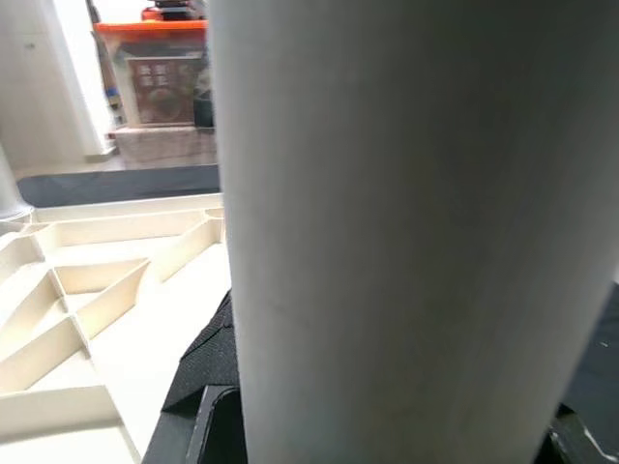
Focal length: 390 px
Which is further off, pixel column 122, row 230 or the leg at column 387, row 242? pixel column 122, row 230
